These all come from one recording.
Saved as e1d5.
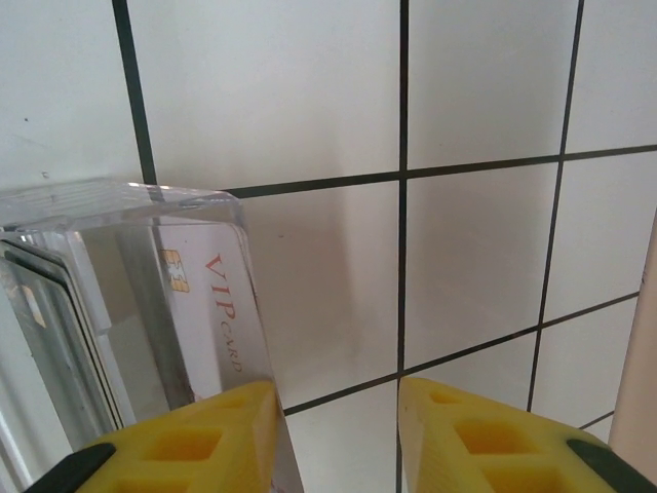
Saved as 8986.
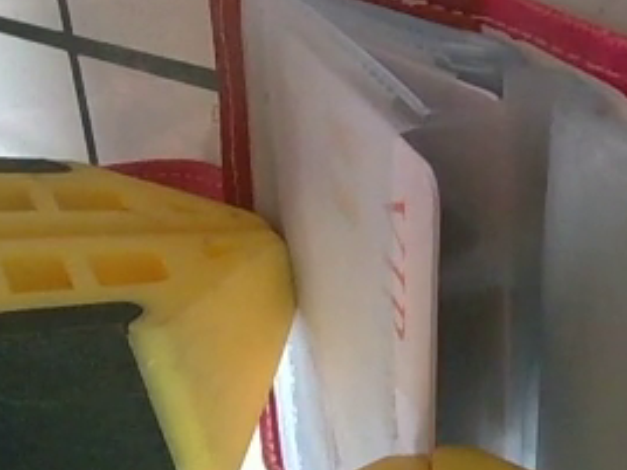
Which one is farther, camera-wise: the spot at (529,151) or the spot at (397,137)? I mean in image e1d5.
My answer is the spot at (529,151).
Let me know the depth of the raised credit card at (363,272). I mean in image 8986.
113 mm.
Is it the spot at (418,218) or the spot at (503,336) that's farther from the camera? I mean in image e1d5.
Probably the spot at (503,336).
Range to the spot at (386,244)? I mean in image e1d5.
About 180 mm.
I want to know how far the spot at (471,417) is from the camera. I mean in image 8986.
That's 102 mm.
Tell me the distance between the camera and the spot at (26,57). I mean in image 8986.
It's 209 mm away.
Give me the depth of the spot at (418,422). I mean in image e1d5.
73 mm, roughly.
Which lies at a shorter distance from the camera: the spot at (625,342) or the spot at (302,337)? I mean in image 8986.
Looks like the spot at (625,342).
